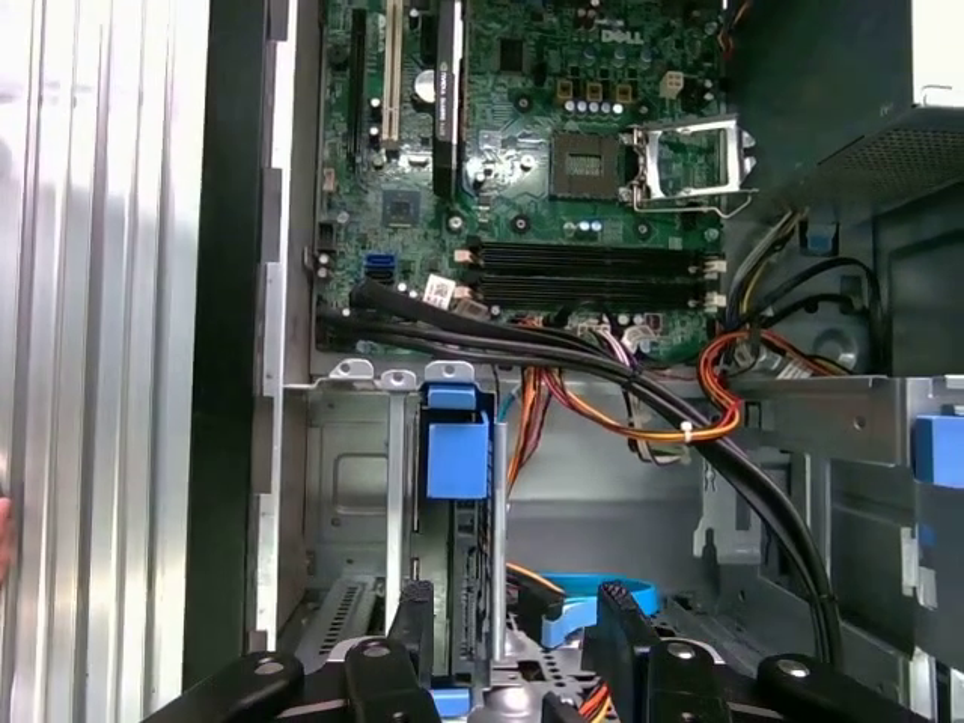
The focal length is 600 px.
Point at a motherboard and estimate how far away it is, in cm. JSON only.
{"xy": [487, 161], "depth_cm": 35.6}
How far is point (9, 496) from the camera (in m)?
0.35
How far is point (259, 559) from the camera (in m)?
0.19
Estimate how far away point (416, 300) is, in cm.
28.1
